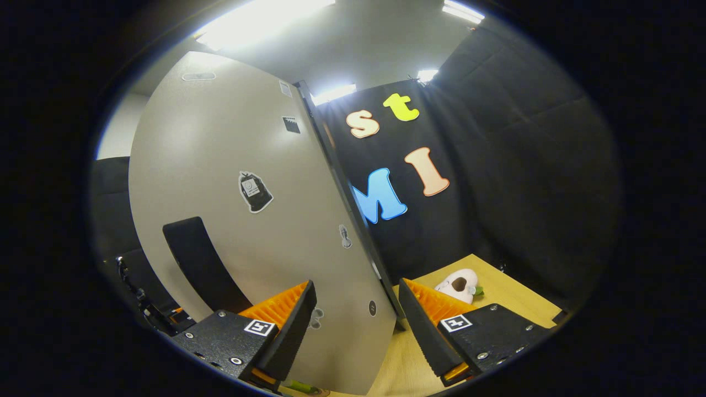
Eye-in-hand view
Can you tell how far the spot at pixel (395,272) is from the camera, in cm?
85.8cm

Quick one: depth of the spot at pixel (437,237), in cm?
84.4cm

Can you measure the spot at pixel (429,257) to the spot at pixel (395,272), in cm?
20.6cm

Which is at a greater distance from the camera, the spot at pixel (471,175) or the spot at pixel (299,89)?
the spot at pixel (471,175)

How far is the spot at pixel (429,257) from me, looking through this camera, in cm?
83.6cm

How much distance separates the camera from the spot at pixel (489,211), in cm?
74.6cm

